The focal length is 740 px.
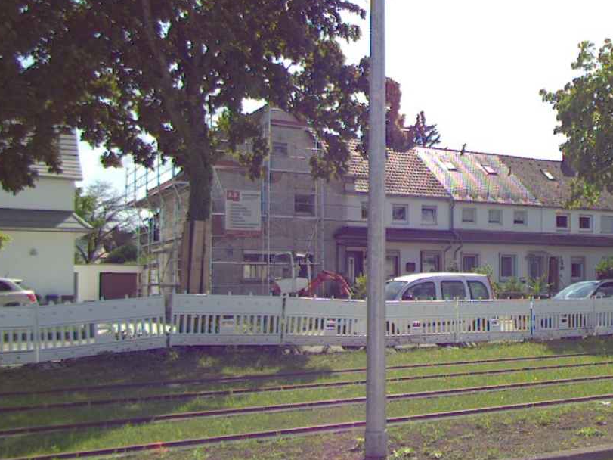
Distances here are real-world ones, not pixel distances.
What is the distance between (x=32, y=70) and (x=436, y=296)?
30.1 feet

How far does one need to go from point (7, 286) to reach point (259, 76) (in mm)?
13452

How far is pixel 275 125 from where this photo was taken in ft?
115

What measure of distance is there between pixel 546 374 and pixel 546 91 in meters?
13.7

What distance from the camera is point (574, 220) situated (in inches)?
1668

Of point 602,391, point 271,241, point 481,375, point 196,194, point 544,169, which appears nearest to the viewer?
point 602,391

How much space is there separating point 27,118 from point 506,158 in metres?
33.9

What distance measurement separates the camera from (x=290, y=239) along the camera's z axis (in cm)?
3509

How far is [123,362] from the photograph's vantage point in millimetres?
13085

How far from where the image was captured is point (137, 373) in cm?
1234

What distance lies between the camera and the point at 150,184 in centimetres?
3511

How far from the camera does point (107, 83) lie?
1872 centimetres

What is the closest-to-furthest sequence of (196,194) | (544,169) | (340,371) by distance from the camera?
(340,371) < (196,194) < (544,169)

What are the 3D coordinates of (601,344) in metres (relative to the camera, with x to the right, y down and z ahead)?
(6.66, 2.48, 16.07)

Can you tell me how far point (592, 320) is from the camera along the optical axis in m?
18.5

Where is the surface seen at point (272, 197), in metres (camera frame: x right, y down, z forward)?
(-1.47, -1.41, 34.88)

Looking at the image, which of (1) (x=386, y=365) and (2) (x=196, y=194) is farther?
(2) (x=196, y=194)

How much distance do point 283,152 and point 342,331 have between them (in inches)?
795

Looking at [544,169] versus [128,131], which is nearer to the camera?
[128,131]

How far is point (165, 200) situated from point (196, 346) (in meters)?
26.4

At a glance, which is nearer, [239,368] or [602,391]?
[602,391]

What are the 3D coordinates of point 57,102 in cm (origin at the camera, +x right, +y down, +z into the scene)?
(-496, -246, 1590)

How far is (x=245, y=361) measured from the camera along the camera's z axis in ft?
43.9
